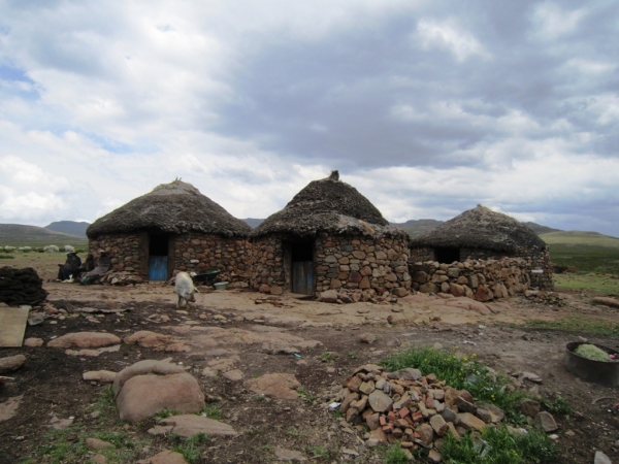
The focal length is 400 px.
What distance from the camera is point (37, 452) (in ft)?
10.9

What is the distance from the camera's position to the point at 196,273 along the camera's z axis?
15.7 m

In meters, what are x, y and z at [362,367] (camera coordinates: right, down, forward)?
(0.66, 1.68, 4.95)

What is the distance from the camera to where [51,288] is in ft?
42.6

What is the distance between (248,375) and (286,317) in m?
3.91

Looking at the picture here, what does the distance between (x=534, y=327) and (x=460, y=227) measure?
1185 centimetres

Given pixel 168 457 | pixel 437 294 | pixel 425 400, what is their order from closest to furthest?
1. pixel 168 457
2. pixel 425 400
3. pixel 437 294

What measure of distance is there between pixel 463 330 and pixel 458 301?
12.8 feet

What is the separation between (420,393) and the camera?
4.32m

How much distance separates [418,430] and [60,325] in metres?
5.74

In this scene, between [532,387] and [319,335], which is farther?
[319,335]

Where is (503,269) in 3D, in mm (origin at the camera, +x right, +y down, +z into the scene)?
(6795, 1316, 13977)

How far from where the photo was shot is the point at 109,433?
3660 millimetres

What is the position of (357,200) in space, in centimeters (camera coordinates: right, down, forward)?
(173, -114, 1444)

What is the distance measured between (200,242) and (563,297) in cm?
1439

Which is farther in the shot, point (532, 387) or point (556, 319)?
point (556, 319)

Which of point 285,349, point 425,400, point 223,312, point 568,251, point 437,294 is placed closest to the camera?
point 425,400

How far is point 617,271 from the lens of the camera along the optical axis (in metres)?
28.9

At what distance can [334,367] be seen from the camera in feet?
18.4

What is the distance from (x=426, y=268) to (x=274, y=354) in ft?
28.5

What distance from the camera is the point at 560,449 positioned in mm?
3887

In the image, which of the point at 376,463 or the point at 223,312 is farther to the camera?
the point at 223,312

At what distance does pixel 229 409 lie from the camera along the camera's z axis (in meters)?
4.36
